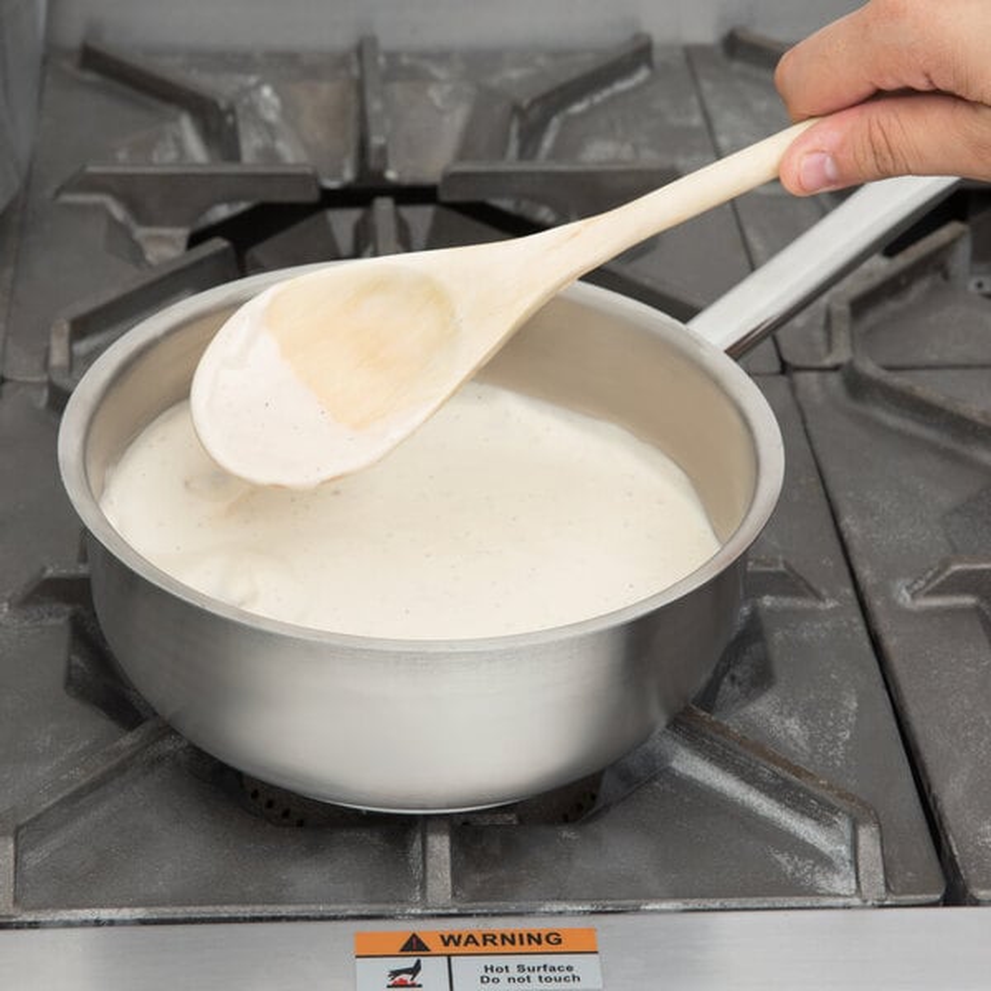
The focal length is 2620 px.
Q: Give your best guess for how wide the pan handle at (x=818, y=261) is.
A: 2.0 centimetres.
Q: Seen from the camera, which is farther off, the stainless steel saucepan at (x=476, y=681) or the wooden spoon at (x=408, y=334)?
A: The wooden spoon.
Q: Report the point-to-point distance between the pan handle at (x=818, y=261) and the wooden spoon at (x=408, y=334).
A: 15.8 centimetres.
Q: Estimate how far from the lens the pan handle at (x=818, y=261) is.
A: 90.3 centimetres.
